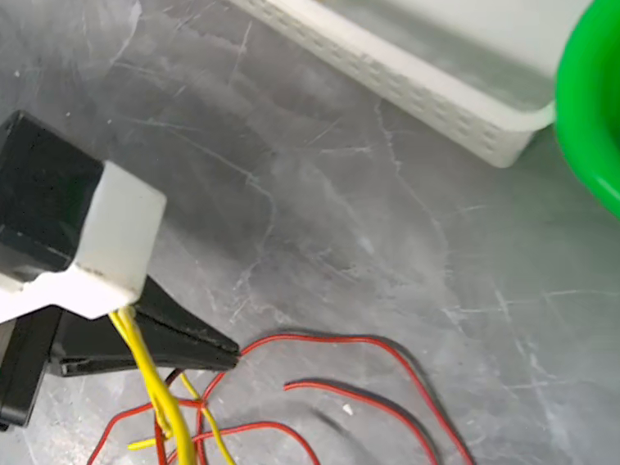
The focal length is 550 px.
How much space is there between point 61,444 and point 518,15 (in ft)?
1.27

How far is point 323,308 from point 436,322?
62mm

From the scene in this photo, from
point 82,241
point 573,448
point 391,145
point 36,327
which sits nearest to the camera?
point 82,241

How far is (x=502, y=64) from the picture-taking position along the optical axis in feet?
1.22

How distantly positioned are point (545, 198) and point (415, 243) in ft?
0.23

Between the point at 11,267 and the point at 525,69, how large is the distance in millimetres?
330

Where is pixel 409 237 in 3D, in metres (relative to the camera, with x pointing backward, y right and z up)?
(-0.354, 0.054, -0.003)

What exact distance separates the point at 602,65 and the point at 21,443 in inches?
14.98

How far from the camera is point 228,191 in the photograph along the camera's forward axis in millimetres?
376

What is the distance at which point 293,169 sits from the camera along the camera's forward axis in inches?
14.73

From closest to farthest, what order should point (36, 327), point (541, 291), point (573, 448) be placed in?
point (36, 327)
point (573, 448)
point (541, 291)

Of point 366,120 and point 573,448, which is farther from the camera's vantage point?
point 366,120

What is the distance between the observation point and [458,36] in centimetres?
37.9

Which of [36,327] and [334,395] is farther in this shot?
[334,395]

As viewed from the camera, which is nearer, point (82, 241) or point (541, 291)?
point (82, 241)

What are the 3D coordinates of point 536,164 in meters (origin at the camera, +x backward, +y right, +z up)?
(-0.357, 0.122, 0.036)

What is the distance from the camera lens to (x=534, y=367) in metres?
0.33

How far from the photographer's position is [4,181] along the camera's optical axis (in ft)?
0.35

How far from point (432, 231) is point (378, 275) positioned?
39 mm

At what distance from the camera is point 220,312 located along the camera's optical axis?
355 millimetres

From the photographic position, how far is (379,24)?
15.34 inches

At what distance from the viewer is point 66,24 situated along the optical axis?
0.43m

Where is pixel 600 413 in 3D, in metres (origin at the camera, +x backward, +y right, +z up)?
(-0.321, 0.137, -0.084)
